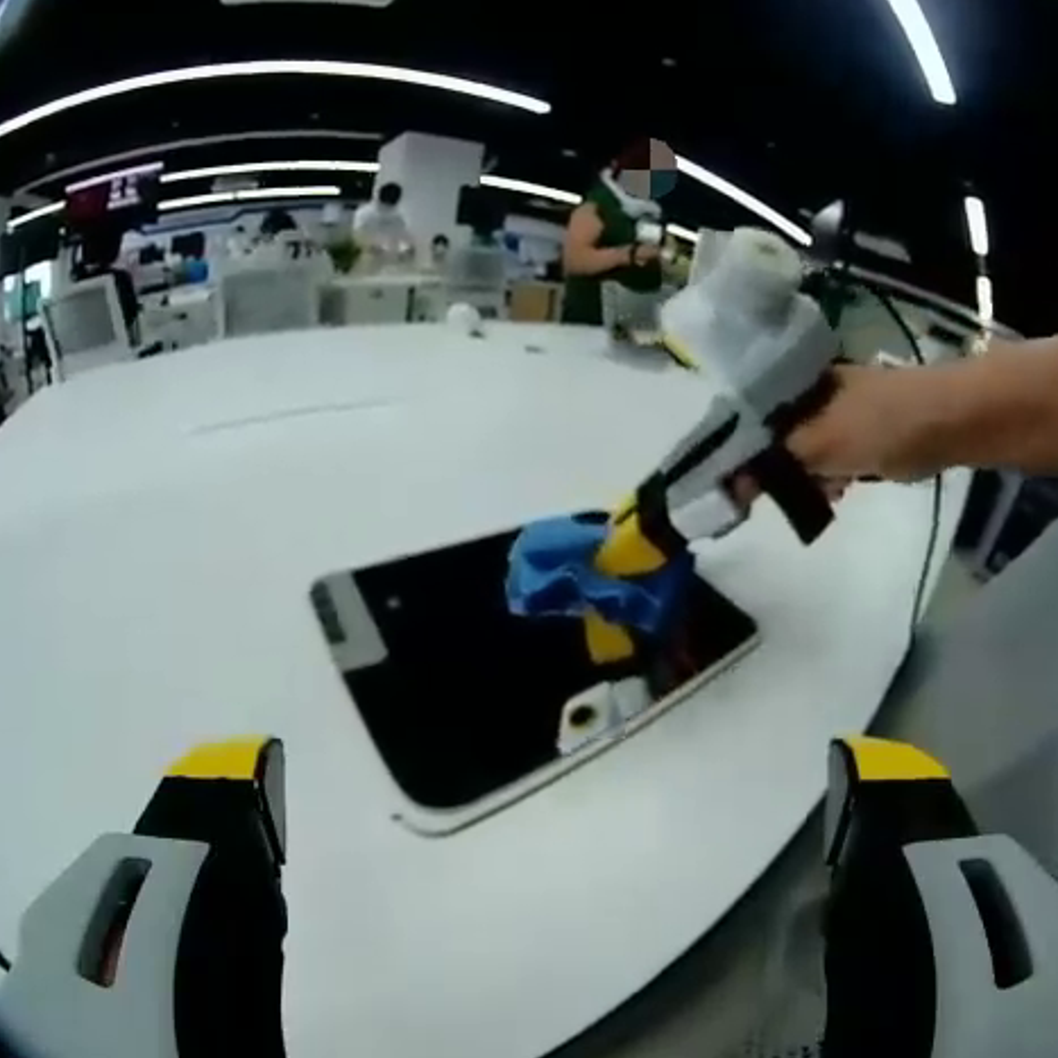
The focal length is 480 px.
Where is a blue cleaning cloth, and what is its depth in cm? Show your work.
Position in the image: (553, 578)
Opposite edges: (511, 561), (686, 586)
Size in pixels = sqrt((686 - 511)^2 + (586 - 561)^2) = 177 px
Physical size ≈ 10.5 cm
Depth = focal length * physical size / size in pixels = 480 * 10.5 / 177 = 28.5 cm
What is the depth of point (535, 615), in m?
0.264
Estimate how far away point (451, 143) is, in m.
3.990
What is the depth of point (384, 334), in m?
0.966
